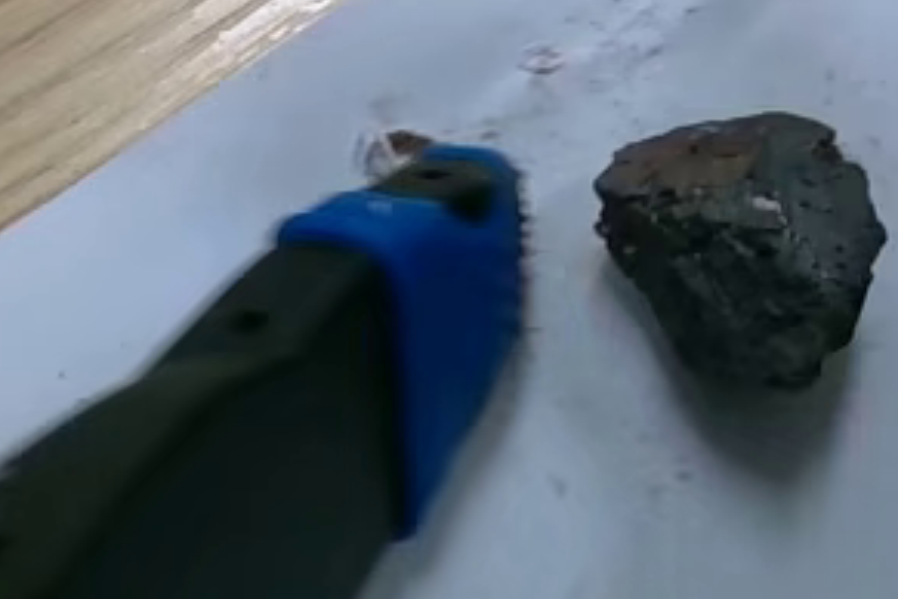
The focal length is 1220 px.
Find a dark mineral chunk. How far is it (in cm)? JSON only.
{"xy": [742, 223], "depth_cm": 10.6}
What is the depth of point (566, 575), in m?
0.110
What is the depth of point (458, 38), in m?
0.129
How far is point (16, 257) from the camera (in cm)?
11.4
